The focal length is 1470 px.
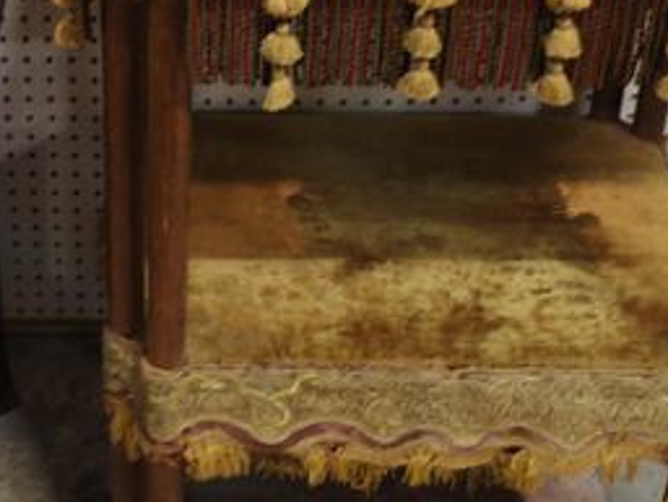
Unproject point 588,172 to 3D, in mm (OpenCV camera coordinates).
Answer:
(360, -112, 2150)

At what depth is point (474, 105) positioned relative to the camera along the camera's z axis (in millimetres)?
2398

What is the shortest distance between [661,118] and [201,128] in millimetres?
676

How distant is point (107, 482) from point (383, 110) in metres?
0.73

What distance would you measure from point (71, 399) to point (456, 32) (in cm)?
121

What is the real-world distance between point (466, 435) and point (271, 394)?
0.80 ft

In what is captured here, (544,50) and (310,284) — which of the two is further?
(310,284)

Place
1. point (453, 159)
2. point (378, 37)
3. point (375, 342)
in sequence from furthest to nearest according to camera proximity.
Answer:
1. point (453, 159)
2. point (375, 342)
3. point (378, 37)

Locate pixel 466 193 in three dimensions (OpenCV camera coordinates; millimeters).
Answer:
(183, -80, 2083)

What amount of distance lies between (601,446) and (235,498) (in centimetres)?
65

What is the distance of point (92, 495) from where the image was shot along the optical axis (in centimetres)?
228

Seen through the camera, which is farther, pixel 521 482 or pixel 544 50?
pixel 521 482

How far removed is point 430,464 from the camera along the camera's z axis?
6.07 feet

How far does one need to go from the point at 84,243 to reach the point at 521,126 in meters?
0.78

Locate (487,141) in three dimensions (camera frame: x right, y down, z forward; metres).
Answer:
(0.22, -0.16, 2.20)

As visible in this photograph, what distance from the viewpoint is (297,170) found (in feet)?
6.83

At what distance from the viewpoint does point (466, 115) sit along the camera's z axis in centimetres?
227

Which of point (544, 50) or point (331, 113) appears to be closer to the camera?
point (544, 50)

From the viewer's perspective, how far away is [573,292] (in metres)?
1.93

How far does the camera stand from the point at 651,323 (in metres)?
1.89

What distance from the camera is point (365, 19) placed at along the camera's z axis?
150cm

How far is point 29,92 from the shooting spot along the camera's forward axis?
7.63 feet

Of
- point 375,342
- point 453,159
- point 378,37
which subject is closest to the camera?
point 378,37
